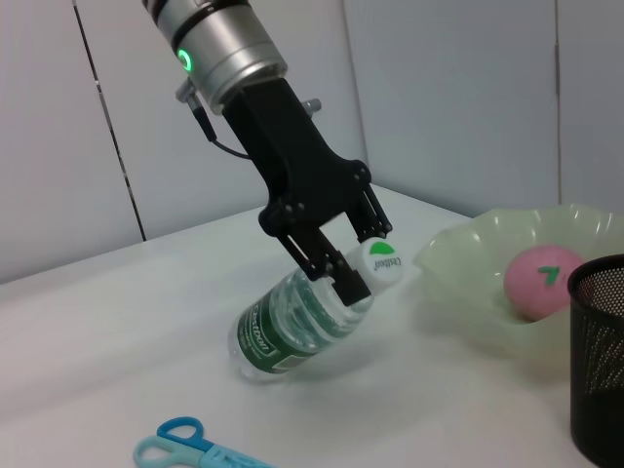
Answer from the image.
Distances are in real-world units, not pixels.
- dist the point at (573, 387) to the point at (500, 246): 9.1 inches
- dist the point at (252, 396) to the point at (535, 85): 16.1 inches
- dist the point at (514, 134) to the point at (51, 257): 24.8 inches
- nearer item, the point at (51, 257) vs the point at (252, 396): the point at (252, 396)
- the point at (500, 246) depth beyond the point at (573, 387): 8.5 inches
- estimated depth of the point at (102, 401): 19.4 inches
